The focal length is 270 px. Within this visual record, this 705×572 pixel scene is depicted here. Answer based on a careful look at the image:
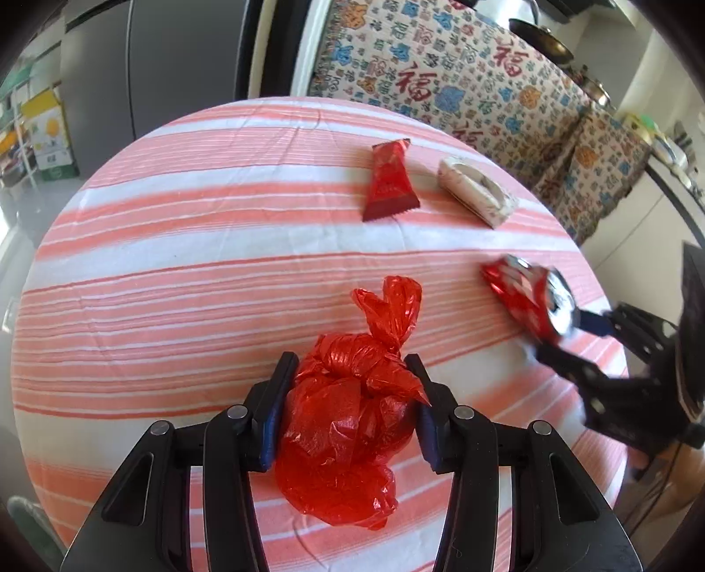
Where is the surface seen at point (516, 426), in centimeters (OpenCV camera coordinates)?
(10.1, 8.2, 12.8)

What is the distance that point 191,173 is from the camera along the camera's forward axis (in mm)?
177

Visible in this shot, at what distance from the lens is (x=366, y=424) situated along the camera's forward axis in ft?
0.271

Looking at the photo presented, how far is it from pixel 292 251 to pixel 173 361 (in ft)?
0.300

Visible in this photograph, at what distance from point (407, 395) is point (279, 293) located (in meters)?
0.085

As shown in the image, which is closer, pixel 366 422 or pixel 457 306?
pixel 366 422

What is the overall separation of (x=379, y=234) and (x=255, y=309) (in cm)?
10.1

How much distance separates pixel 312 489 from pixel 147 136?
1.095 feet

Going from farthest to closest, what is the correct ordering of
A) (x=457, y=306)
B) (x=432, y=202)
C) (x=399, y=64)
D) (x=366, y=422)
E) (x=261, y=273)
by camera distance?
(x=399, y=64), (x=432, y=202), (x=457, y=306), (x=261, y=273), (x=366, y=422)

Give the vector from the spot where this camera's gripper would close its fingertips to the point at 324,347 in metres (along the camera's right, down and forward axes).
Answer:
(-0.010, -0.013, -0.026)

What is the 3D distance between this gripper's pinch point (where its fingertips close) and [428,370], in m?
0.044

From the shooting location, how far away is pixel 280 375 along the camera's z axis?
0.321 ft

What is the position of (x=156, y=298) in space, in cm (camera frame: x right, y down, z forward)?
(-10.3, 0.4, 11.8)

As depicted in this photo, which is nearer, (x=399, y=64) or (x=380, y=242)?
(x=380, y=242)

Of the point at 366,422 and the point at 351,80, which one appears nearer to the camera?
the point at 366,422

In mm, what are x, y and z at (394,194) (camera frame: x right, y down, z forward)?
(33, -71, 190)

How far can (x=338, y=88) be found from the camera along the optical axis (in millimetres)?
627

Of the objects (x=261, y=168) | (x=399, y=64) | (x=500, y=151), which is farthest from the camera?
(x=500, y=151)

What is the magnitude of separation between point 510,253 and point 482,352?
0.429ft

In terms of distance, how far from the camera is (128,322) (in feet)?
0.347

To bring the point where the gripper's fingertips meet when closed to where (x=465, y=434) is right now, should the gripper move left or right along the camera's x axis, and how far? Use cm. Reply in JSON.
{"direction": "right", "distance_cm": 3.4}

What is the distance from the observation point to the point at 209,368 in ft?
0.357

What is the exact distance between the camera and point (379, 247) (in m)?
0.180

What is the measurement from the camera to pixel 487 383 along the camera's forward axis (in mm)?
142

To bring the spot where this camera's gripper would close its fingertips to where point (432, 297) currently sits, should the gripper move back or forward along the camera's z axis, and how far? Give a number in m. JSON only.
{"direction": "forward", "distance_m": 0.038}

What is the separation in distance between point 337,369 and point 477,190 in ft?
0.662

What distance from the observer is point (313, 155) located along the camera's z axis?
9.00 inches
